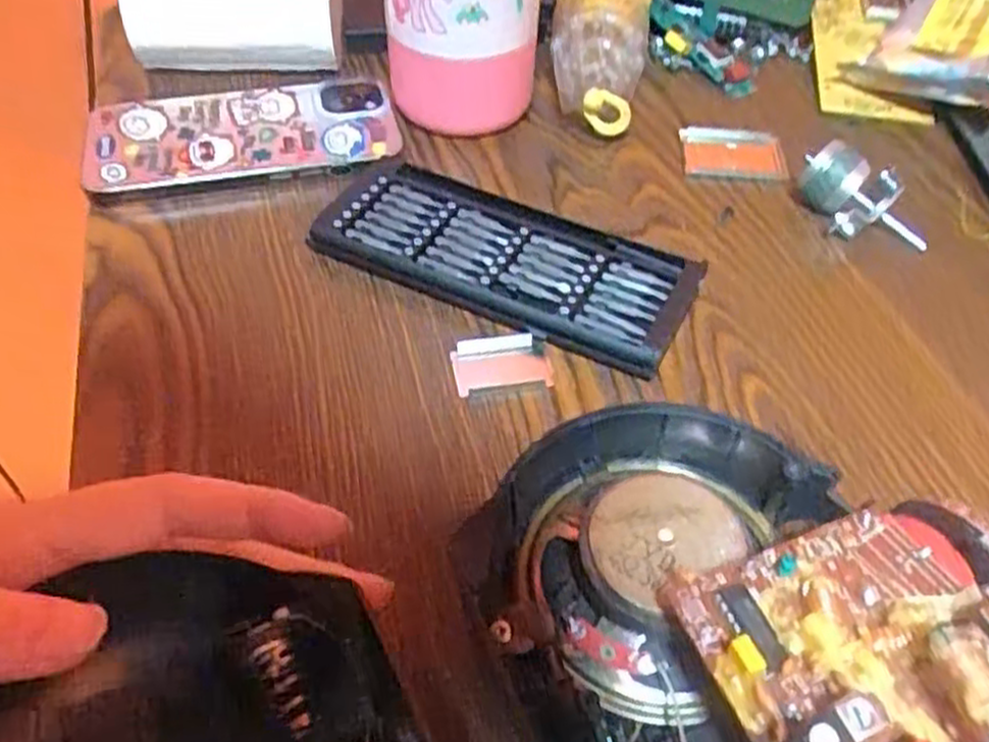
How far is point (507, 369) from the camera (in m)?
0.298
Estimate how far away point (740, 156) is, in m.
0.388
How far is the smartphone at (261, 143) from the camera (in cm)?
39.2
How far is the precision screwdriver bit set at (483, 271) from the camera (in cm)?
32.7
